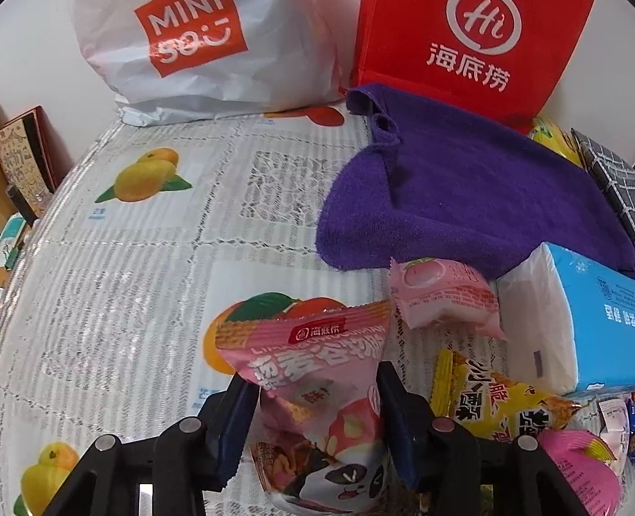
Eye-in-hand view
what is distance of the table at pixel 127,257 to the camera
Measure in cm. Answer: 16.5
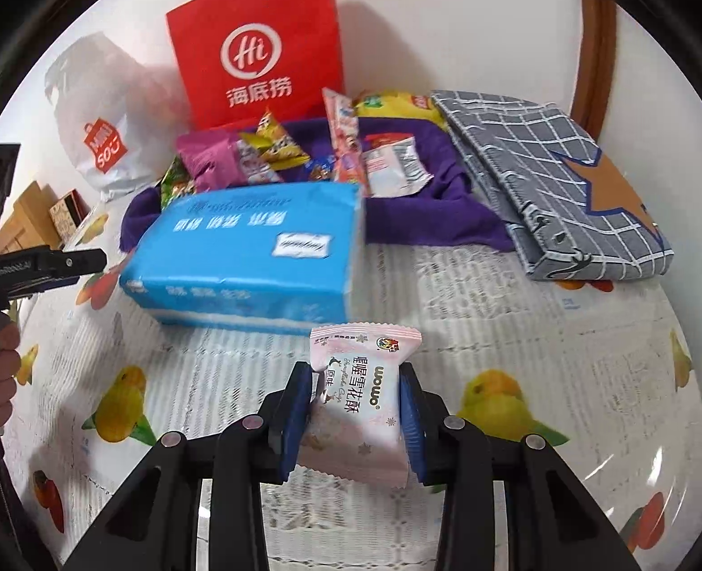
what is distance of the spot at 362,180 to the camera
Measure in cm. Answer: 23.6
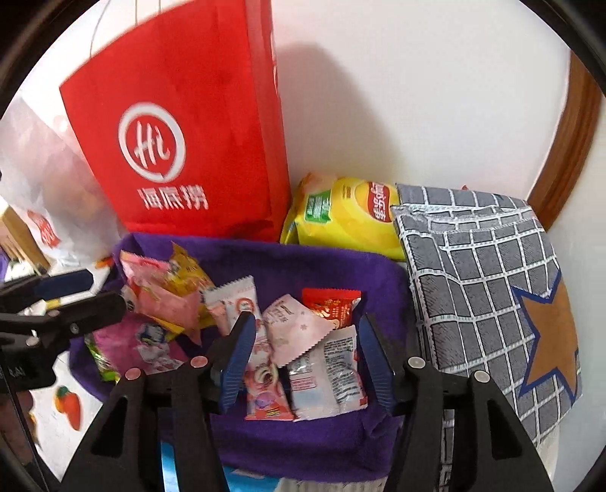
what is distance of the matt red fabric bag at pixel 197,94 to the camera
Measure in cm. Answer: 12.4
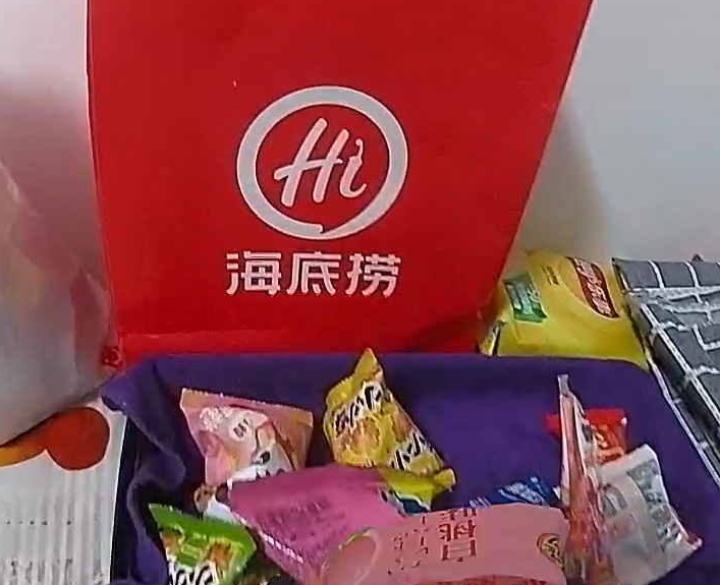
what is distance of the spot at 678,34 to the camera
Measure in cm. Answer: 42.2
